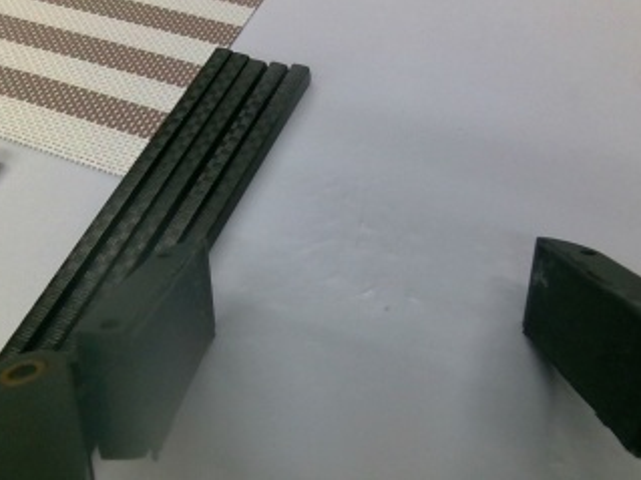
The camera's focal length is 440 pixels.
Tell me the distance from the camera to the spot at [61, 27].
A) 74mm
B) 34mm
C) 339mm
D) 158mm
D
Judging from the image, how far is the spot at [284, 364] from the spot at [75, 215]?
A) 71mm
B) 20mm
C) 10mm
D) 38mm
A
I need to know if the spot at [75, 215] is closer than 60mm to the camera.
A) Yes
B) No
B
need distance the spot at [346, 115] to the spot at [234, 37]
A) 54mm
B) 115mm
A
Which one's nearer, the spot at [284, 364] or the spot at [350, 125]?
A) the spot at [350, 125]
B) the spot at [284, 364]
B
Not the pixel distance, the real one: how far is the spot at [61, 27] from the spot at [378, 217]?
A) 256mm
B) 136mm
B
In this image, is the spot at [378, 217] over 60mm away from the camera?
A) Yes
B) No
A
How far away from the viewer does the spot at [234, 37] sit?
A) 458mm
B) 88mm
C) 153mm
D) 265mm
C
